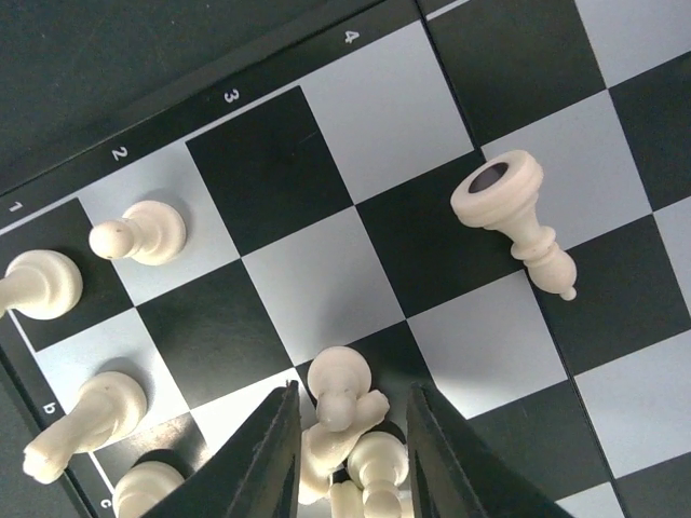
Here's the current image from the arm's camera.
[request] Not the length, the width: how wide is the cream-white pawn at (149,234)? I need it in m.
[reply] Around 0.014 m, I'd say.
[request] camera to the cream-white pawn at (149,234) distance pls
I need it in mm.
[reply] Maybe 95 mm.
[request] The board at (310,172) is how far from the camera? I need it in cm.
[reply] That's 10.3 cm.
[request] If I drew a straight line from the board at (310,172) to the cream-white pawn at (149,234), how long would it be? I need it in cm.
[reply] That's roughly 4.0 cm.
